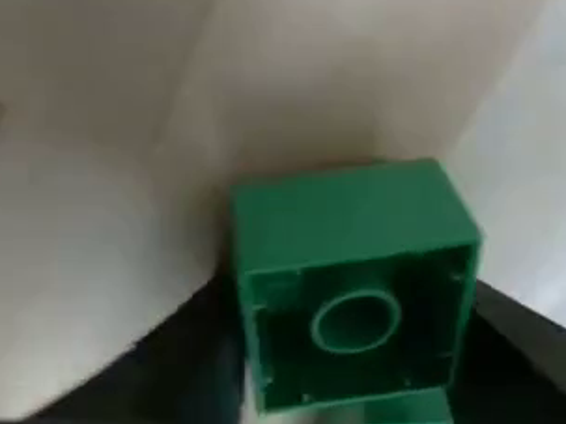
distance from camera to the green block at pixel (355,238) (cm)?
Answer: 7.5 cm.
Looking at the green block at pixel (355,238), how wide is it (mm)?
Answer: 30 mm.
